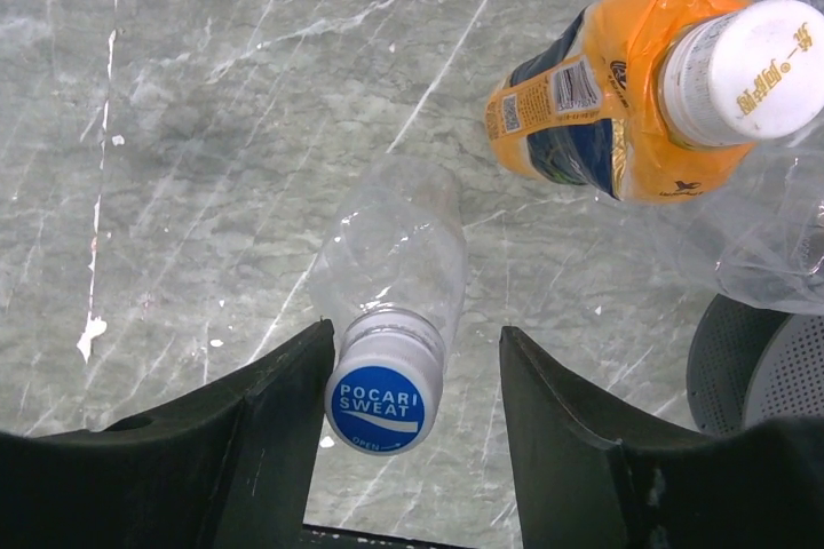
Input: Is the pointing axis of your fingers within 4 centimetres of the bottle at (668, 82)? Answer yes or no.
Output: No
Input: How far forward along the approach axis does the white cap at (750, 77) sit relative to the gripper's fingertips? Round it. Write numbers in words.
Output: Two centimetres
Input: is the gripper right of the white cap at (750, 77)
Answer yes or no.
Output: No
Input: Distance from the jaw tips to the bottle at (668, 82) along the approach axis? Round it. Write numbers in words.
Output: Three centimetres
